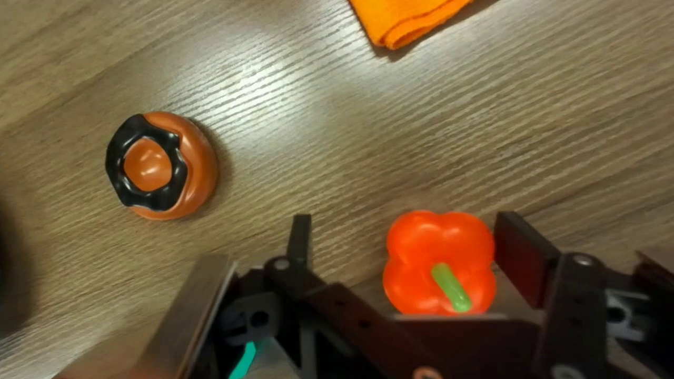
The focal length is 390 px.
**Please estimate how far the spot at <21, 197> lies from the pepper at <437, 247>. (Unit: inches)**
10.2 inches

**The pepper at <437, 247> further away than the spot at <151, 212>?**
nope

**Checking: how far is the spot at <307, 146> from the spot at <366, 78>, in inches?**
1.9 inches

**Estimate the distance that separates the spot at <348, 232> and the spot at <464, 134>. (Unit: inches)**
3.3 inches

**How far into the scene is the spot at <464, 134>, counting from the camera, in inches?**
8.1 inches

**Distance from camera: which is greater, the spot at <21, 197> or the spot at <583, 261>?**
the spot at <21, 197>

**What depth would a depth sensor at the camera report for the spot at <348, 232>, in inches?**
8.6 inches

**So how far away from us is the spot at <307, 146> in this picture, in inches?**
8.6 inches

